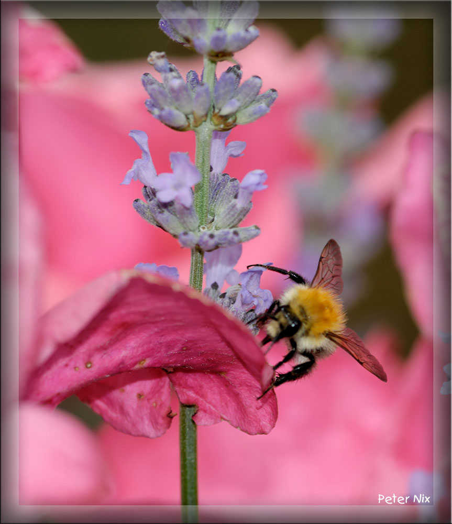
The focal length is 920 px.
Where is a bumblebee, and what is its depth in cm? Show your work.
Location: (313, 320)
Opposite edges: (311, 368), (326, 245)
Span in pixels = √((326 - 311)² + (368 - 245)²) = 124 px
Real span ≈ 1.4 cm
Distance from the camera = focal length × real span / span in pixels = 920 × 1.4 / 124 = 10.4 cm
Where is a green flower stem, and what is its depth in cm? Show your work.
Location: (188, 464)
Opposite edges: (186, 406), (189, 521)
Span in pixels = √((189 - 186)² + (521 - 406)²) = 115 px
Real span ≈ 1.0 cm
Distance from the camera = focal length × real span / span in pixels = 920 × 1.0 / 115 = 8.0 cm
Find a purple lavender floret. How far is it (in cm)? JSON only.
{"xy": [165, 190], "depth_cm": 7.8}
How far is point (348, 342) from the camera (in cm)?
10.3
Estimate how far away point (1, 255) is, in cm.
10.6
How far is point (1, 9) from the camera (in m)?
0.129
